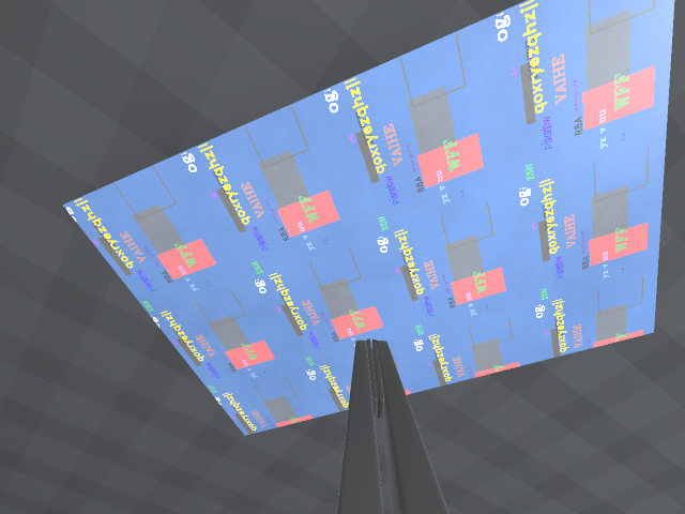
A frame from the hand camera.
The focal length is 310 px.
if the hand moves 2 centimeters straight ahead, does it still fall short of the book -> Yep
What is the current distance between the fingertips and point x=384, y=467? -> The gap is 15.9 centimeters.
What is the projected distance from the fingertips to point x=389, y=250 along the approach direction? -> 3.3 centimeters or so.
